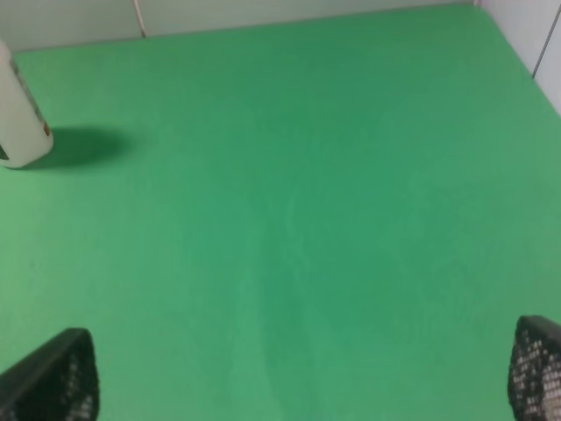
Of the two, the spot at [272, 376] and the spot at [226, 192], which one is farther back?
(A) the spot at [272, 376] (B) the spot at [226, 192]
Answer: (B)
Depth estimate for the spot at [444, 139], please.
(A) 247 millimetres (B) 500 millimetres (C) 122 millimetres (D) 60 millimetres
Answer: (B)
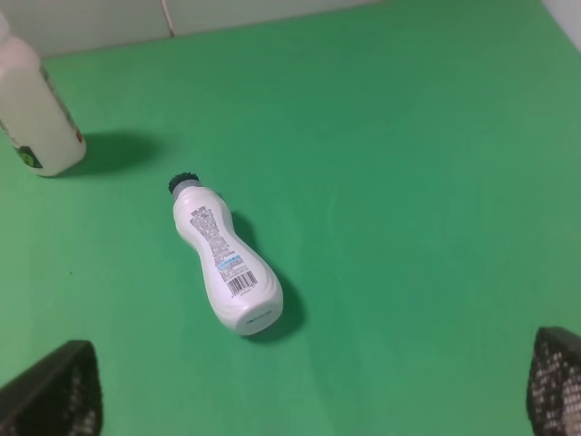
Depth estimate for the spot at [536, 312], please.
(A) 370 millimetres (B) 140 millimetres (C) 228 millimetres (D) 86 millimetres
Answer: (A)
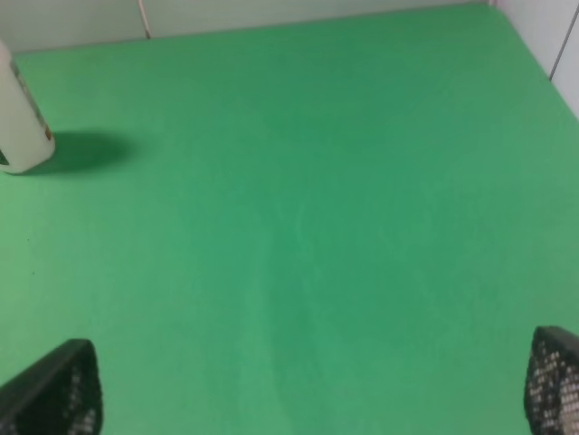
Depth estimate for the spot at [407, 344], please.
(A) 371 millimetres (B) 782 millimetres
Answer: (A)
